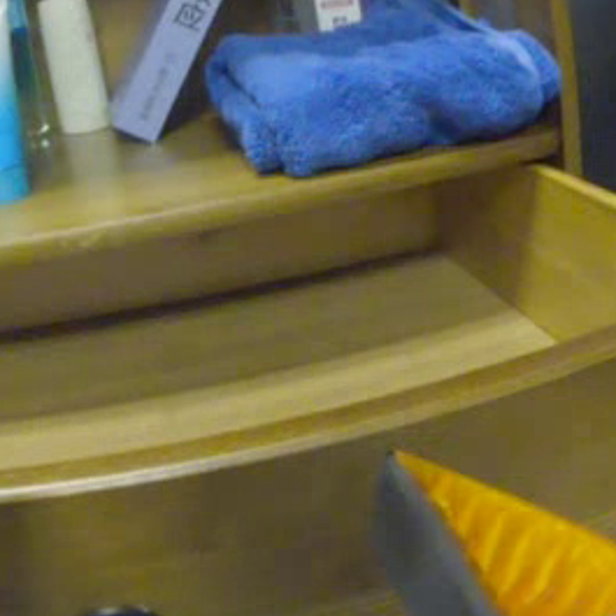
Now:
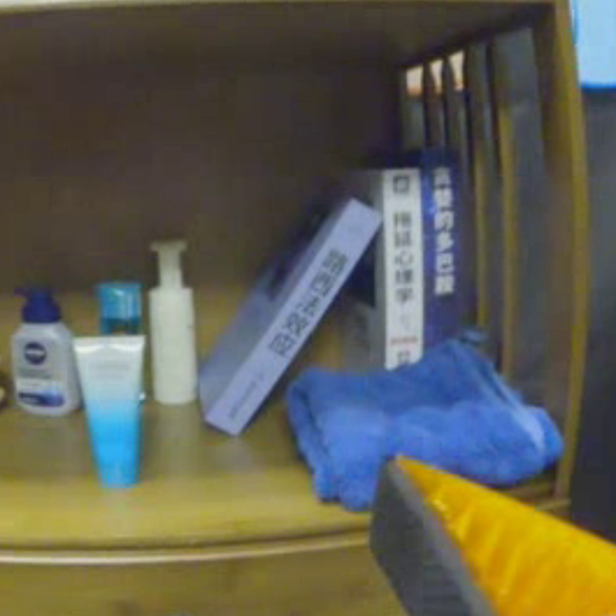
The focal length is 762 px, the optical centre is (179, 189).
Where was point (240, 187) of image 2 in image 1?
out of view
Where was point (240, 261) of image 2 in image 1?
out of view
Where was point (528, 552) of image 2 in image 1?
on the gripper
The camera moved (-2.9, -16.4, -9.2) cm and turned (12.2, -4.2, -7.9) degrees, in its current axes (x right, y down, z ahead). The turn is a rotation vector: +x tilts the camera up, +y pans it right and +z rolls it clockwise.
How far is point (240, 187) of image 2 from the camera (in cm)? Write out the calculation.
Same point in image 1: out of view, so can't triangulate
Estimated depth ~ 79.3 cm
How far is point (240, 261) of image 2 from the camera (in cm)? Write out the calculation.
Same point in image 1: out of view, so can't triangulate
Estimated depth ~ 79.4 cm
